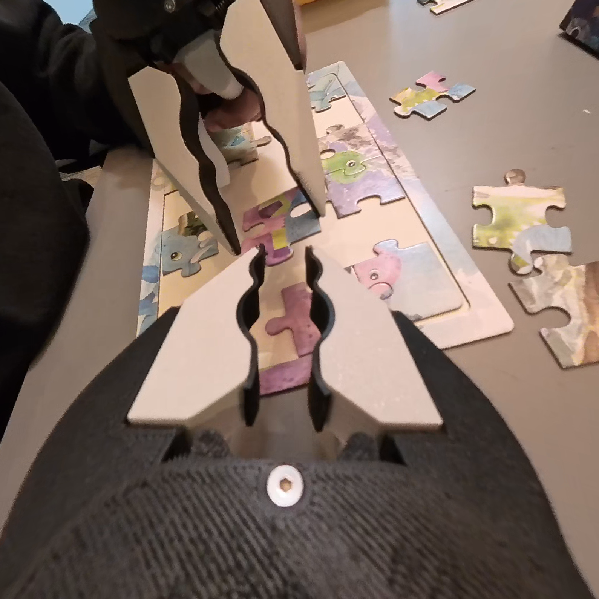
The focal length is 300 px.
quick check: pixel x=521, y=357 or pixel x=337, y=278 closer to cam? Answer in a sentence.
That's pixel x=337, y=278.
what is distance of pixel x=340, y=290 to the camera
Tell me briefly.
Roughly 102 millimeters from the viewpoint.
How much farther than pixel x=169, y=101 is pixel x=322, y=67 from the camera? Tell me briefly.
Looks like 159 millimeters.
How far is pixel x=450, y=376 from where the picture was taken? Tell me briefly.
Maybe 76 millimeters.
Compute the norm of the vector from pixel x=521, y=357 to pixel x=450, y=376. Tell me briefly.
101 millimeters
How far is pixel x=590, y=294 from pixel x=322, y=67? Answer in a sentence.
My estimate is 303 millimeters.
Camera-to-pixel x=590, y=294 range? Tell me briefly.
154 millimeters or so.
